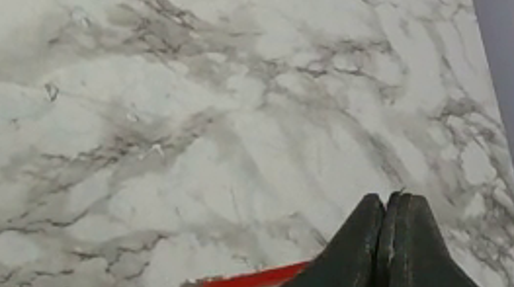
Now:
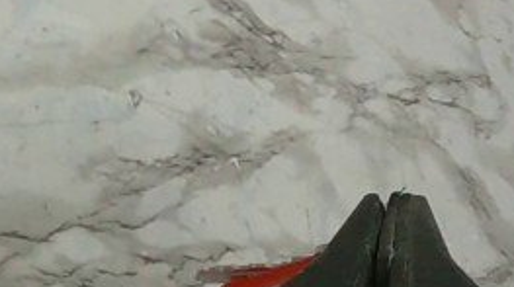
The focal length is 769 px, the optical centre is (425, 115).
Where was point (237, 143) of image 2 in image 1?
[158, 129]
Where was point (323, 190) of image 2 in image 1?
[245, 168]
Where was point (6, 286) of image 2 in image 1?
out of view
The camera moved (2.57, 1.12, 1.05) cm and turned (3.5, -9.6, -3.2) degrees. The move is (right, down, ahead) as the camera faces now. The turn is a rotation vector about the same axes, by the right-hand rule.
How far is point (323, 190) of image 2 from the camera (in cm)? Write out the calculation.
In image 1: (245, 168)
Lens distortion: small
Without the rotation = (245, 168) rotated by (-3.5, 9.6, 3.2) degrees = (372, 207)
Parallax in x = 372 - 323 = 49 px
Pixels from centre = 372 - 425 = -53 px
Depth = (focal length × move right - pixels from centre × move ahead) / parallax = (769 × 2.57 - (-53) × 1.05) / 49 = (1976.33 - (-55.65)) / 49 = 2031.98 / 49 = 41.5 cm
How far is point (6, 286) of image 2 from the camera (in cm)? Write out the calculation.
In image 1: out of view, so can't triangulate
Depth by eye ≈ 27.9 cm
